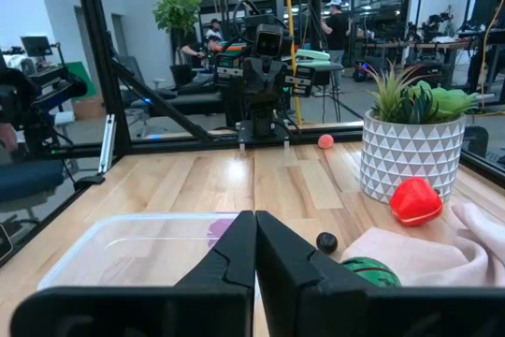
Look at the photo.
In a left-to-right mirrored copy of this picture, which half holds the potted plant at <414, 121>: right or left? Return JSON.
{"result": "left"}

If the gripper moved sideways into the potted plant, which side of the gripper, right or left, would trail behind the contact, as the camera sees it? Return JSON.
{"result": "left"}

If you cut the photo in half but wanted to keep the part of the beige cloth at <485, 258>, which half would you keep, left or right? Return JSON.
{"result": "right"}

